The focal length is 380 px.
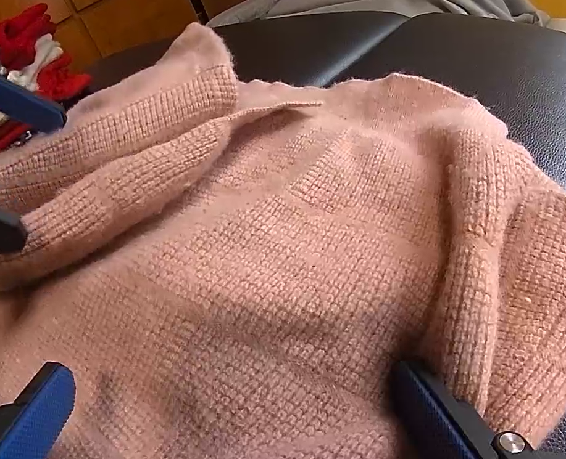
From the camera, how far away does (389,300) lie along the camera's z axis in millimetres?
110

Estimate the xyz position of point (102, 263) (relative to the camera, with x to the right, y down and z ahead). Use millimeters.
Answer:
(-72, 13, 139)

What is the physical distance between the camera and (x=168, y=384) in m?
0.107

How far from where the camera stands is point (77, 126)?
15.4 centimetres

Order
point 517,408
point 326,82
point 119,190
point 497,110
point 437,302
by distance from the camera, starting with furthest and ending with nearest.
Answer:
point 326,82 > point 497,110 > point 119,190 > point 437,302 > point 517,408

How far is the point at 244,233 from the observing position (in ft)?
0.441

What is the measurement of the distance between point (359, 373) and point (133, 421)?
0.233 ft

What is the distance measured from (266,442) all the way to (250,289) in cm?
4.7

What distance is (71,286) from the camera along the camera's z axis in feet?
0.443

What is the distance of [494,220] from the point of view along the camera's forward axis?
11.3 cm

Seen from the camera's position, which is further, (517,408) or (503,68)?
(503,68)

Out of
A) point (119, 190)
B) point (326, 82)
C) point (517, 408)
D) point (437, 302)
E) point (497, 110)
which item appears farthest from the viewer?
point (326, 82)

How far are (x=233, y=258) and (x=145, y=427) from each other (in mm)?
63

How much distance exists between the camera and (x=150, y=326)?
0.119 metres

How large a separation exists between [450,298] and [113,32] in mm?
1259

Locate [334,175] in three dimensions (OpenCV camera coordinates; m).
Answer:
(0.020, -0.021, 0.146)

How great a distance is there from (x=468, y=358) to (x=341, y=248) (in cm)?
5.5

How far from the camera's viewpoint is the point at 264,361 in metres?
0.107

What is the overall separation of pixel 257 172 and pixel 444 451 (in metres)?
0.127

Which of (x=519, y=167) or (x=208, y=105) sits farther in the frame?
(x=208, y=105)

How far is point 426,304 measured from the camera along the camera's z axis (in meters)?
0.110

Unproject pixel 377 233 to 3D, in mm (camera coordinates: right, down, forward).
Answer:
(33, 1, 128)

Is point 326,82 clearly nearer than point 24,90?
No
